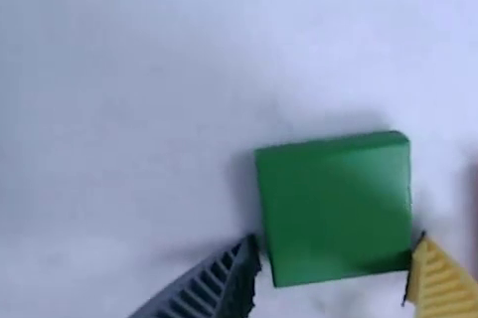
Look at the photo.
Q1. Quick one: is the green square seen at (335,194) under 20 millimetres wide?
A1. no

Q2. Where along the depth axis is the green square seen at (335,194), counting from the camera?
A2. Approximately 4 inches.

